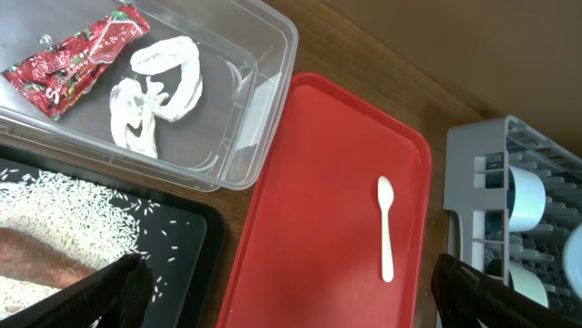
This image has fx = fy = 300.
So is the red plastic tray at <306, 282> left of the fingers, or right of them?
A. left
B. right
B
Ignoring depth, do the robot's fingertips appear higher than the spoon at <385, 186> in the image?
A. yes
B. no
B
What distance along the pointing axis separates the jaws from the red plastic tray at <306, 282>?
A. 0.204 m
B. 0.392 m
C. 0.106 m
A
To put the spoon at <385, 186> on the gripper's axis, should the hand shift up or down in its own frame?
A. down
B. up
A
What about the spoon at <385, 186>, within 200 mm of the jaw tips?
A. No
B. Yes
A
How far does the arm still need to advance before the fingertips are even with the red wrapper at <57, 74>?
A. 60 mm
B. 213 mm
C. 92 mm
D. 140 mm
B
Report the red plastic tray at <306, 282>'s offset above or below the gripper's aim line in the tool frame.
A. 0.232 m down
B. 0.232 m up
A
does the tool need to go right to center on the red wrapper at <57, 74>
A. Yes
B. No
B
